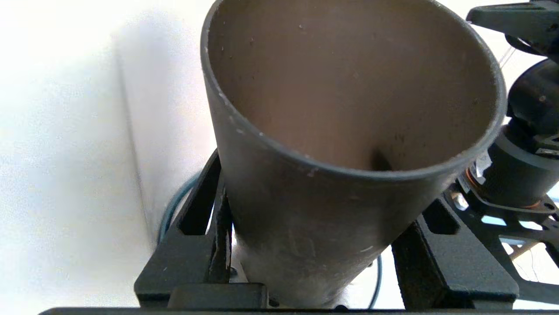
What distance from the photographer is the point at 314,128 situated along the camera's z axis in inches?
6.78

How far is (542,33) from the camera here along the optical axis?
0.243m

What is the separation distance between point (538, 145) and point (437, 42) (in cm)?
26.6

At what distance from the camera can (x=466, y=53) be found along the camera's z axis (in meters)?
0.103

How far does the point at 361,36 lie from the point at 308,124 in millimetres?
56

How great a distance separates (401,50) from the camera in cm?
12.4

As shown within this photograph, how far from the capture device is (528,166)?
29.5 centimetres

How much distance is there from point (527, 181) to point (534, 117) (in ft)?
0.231

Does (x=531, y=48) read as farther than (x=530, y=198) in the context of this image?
No

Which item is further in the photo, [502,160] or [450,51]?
[502,160]

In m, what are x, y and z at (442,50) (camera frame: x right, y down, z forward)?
(0.064, -0.042, 0.111)

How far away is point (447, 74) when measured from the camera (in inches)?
4.34

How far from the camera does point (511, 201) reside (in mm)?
325

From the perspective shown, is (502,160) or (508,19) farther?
(502,160)

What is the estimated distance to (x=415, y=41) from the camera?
11.8cm

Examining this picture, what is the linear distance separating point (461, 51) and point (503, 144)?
0.277 metres

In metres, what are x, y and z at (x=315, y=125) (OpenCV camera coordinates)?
(0.022, -0.020, 0.171)

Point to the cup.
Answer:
(350,110)
